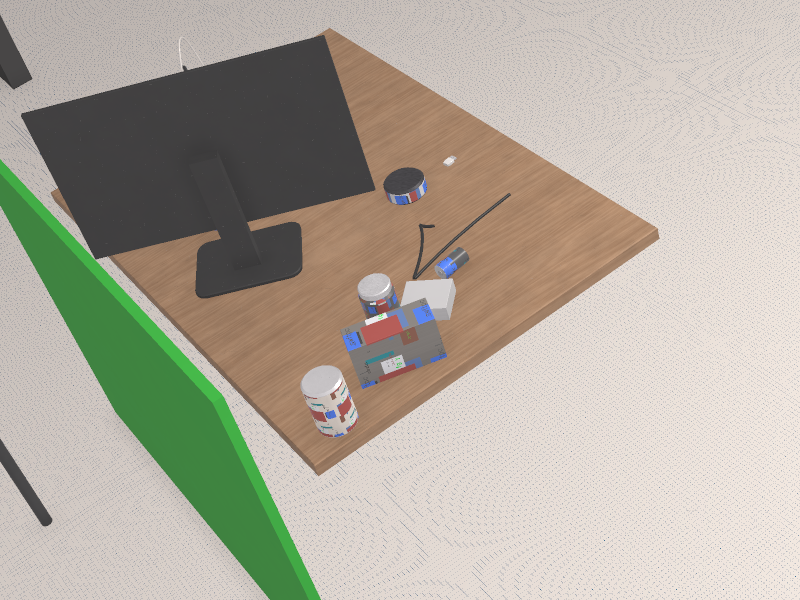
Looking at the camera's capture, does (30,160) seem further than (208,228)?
Yes

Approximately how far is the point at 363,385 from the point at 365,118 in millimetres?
829

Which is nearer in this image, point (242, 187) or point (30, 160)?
point (242, 187)

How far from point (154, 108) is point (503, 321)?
0.75m

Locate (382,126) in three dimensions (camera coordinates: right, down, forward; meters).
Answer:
(-0.038, -0.375, 3.137)

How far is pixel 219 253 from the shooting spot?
2935 millimetres

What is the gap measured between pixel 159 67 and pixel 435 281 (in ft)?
8.21

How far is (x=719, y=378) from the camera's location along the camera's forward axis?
3.26 metres

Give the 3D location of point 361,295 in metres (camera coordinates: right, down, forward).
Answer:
(-0.068, -0.008, 2.556)

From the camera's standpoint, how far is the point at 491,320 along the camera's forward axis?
2.61 metres

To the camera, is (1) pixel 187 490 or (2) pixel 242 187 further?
(1) pixel 187 490

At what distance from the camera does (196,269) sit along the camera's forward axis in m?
2.92

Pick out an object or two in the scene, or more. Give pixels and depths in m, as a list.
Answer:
- can (405, 186): 2.901 m

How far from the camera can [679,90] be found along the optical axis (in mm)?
4077

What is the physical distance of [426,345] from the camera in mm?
2535

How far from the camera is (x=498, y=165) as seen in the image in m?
2.93

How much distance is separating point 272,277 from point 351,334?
367mm

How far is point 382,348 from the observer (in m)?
2.51
